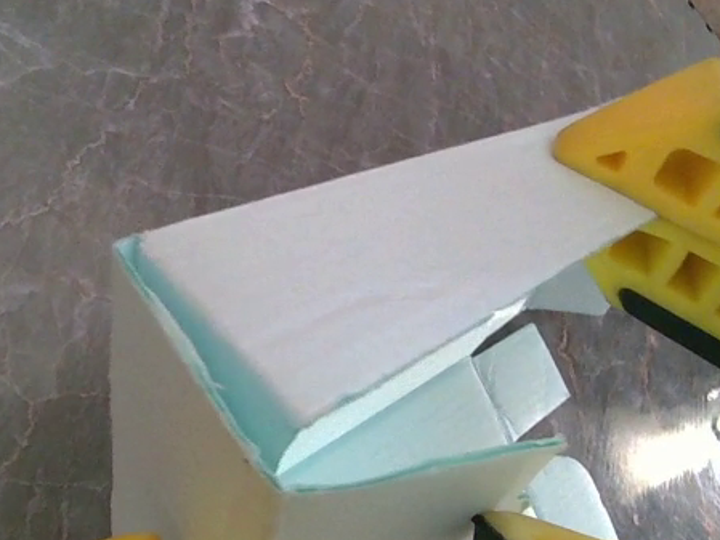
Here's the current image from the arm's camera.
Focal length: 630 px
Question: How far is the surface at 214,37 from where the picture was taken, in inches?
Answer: 8.6

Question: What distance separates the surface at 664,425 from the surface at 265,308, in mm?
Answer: 296

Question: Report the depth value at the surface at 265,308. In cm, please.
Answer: 8.7

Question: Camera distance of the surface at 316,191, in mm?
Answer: 112

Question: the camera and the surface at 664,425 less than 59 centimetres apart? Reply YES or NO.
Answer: YES

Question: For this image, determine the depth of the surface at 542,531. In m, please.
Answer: 0.083

